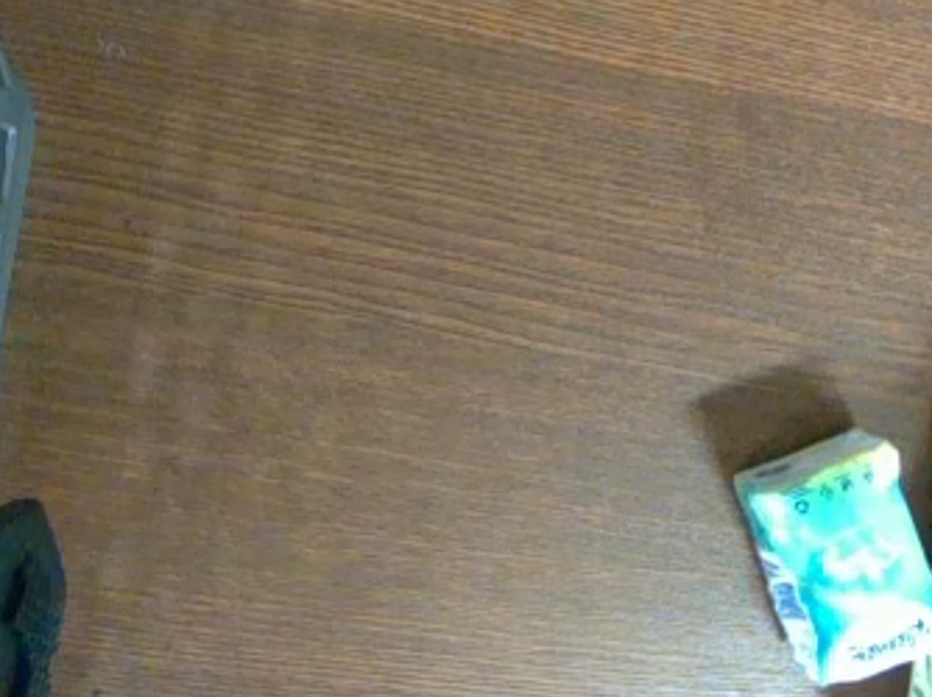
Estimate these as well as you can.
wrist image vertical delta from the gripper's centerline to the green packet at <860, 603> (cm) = down by 17.0
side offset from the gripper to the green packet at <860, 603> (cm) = right by 11.5
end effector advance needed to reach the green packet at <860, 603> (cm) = 14.1
